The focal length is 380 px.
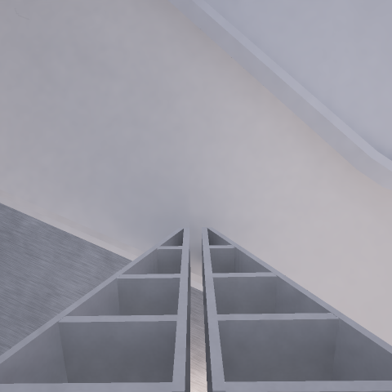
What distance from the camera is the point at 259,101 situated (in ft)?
0.482

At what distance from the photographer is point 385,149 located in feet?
0.459

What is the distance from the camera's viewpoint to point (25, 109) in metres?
0.141

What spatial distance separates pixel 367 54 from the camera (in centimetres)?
15.2

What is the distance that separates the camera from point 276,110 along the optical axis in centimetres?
14.6

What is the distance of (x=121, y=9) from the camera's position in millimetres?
157

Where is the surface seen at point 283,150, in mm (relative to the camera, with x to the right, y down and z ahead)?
(32, -17, 141)

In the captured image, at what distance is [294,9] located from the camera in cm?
15.7

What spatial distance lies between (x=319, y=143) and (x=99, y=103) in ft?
0.277

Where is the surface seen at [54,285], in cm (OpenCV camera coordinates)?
(-35.5, 22.4, 93.7)

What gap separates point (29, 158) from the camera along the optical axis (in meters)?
0.135

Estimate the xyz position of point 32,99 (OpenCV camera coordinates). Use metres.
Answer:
(-0.062, -0.037, 0.142)

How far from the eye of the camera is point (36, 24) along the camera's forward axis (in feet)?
0.501
